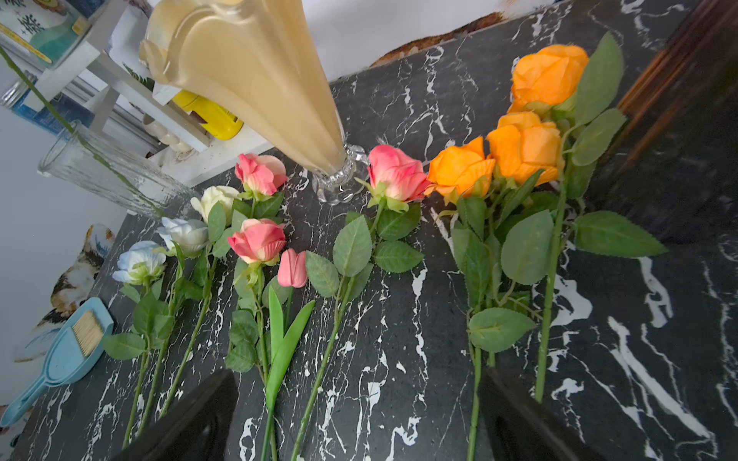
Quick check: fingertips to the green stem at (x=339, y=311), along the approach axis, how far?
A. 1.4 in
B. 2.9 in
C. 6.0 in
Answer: C.
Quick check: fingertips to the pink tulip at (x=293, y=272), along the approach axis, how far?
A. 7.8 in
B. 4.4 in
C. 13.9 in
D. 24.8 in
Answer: A.
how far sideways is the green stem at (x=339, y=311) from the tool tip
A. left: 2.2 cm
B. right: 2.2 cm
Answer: A.
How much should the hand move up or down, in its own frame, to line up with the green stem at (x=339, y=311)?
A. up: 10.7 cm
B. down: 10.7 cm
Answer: B.
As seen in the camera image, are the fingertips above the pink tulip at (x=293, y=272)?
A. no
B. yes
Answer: A.
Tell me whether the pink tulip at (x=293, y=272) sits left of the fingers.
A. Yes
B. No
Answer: A.
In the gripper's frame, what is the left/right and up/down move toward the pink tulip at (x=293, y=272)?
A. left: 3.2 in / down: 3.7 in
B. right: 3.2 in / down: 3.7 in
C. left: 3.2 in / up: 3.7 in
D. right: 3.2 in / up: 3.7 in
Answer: A.
